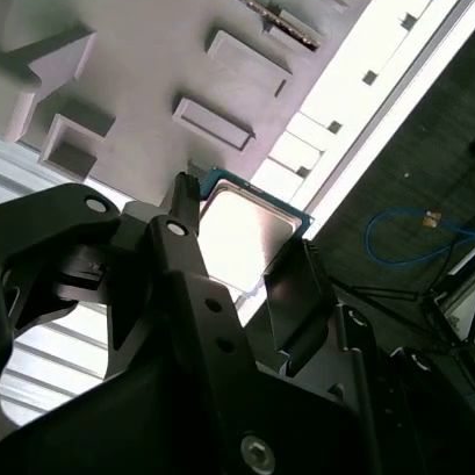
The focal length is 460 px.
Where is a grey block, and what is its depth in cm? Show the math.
Pixel: (225, 50)
Edges: (211, 40), (283, 85)
Apparent size = sqrt((283 - 211)^2 + (85 - 40)^2) = 85 px
Physical size ≈ 5.5 cm
Depth = focal length * physical size / apparent size = 460 * 5.5 / 85 = 29.8 cm
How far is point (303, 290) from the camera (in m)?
0.134
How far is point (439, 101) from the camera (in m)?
1.141
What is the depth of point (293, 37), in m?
0.276
